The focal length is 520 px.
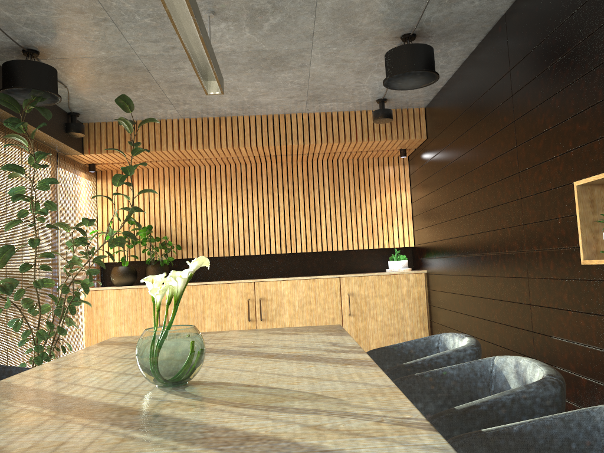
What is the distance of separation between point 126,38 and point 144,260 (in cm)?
413

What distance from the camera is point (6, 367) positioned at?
11.1 feet

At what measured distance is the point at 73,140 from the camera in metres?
6.71

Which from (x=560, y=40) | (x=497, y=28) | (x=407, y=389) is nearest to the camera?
(x=407, y=389)

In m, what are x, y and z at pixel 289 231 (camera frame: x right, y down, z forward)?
(-0.19, 0.08, 8.31)

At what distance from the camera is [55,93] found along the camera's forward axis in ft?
15.4

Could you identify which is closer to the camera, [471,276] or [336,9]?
[336,9]

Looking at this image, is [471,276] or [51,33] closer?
[51,33]

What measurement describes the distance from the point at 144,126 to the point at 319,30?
3.32 meters

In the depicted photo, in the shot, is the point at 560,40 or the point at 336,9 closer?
the point at 560,40

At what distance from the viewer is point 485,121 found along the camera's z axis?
504 centimetres

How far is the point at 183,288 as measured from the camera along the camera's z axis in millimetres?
2231

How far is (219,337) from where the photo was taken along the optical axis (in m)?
3.77

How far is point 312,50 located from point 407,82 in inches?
39.2

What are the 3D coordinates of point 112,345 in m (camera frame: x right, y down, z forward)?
(-1.32, 0.83, 3.65)

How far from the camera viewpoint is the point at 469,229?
222 inches

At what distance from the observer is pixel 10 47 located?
4671mm

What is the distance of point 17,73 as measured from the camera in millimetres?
4535

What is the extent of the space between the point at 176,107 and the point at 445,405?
5.23 meters

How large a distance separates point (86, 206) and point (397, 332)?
4874 mm

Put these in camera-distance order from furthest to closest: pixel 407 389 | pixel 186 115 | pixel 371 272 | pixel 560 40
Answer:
1. pixel 371 272
2. pixel 186 115
3. pixel 560 40
4. pixel 407 389

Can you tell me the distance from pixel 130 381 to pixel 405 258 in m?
6.10

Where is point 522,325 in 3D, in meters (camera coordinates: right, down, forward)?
(1.88, 0.84, 4.47)
